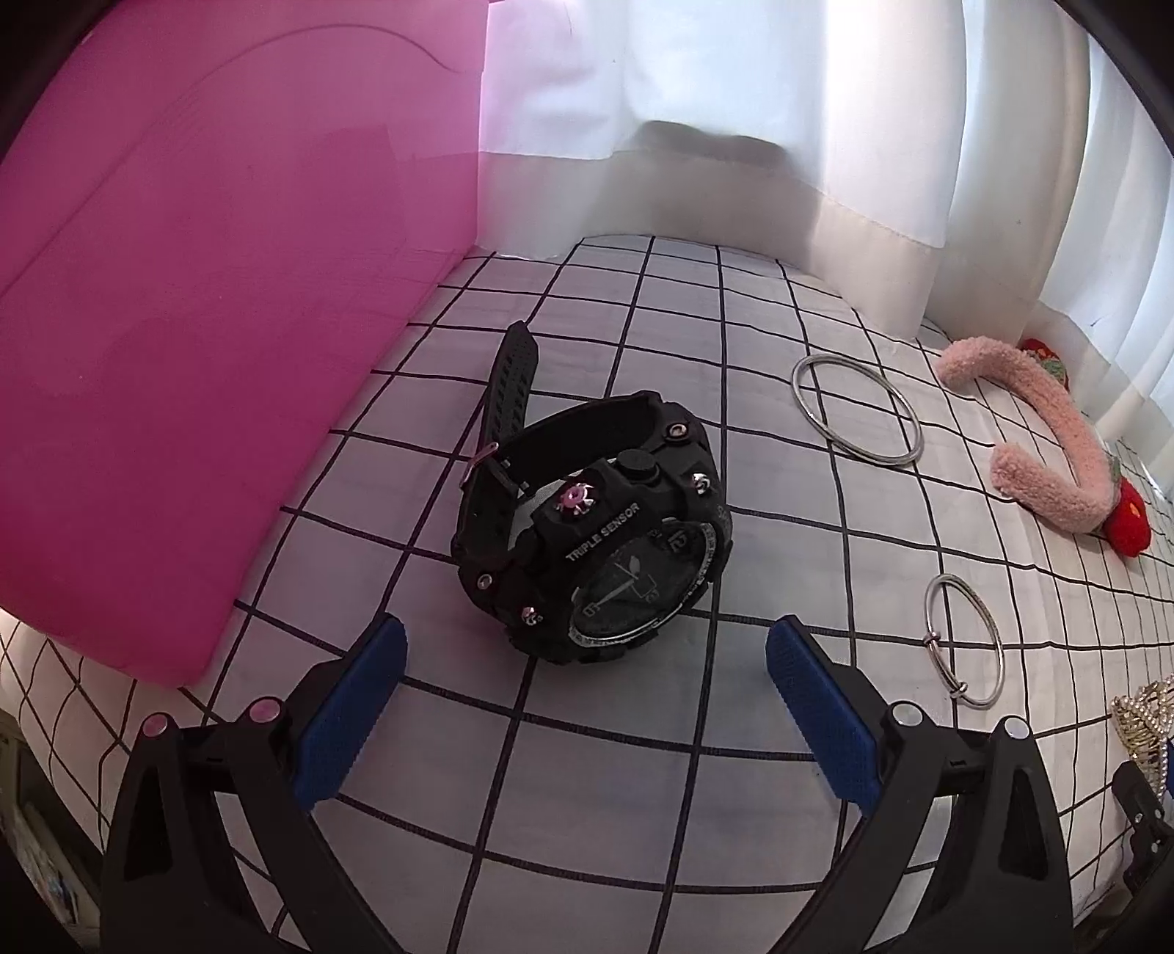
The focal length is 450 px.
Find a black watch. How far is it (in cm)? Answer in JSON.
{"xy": [595, 544], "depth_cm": 7.7}
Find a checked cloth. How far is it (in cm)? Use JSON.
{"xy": [661, 771], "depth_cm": 9.5}
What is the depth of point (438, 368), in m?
0.183
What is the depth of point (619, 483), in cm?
8.0
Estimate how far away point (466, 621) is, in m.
0.118
